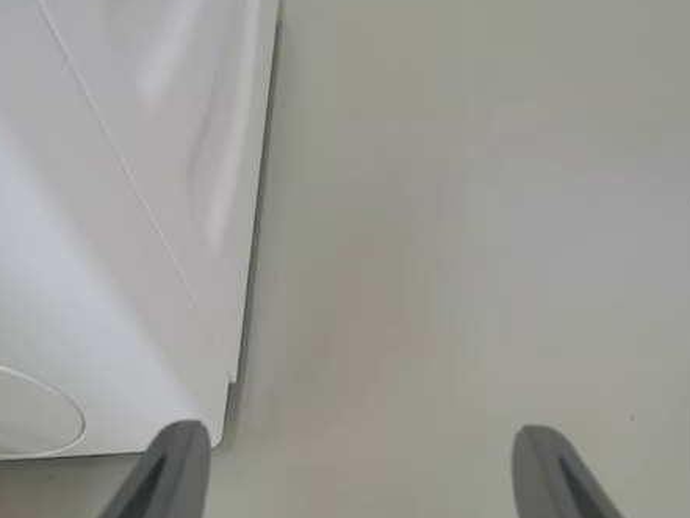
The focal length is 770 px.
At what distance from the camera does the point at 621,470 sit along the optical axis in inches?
13.58

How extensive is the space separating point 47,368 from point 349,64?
338 mm

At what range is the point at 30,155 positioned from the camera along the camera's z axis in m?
0.223

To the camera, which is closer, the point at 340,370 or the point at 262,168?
the point at 340,370

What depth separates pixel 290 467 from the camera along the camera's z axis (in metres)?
0.376

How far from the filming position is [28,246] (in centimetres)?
24.8

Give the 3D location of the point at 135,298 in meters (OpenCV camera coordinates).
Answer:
(-0.076, 0.015, 0.285)

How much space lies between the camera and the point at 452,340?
406 mm

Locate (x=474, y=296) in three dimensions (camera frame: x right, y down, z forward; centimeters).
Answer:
(7.4, 2.1, 42.0)

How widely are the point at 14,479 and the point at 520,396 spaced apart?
0.882 feet

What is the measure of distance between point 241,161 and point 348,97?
4.82 inches

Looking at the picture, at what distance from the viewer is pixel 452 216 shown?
1.504 feet

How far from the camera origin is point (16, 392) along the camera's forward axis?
324 mm

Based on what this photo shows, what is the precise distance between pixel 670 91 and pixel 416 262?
0.200 m

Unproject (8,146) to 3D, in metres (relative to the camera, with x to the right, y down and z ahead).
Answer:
(-0.093, -0.031, 0.216)

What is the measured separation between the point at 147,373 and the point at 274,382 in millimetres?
108

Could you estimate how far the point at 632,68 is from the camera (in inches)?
20.02

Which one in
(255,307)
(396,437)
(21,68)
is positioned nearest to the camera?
(21,68)

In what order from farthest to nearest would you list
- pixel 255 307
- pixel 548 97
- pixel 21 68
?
1. pixel 548 97
2. pixel 255 307
3. pixel 21 68

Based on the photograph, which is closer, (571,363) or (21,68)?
(21,68)

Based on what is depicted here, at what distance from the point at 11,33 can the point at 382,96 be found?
13.45 inches

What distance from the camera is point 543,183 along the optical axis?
46.1 cm

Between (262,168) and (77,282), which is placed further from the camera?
(262,168)
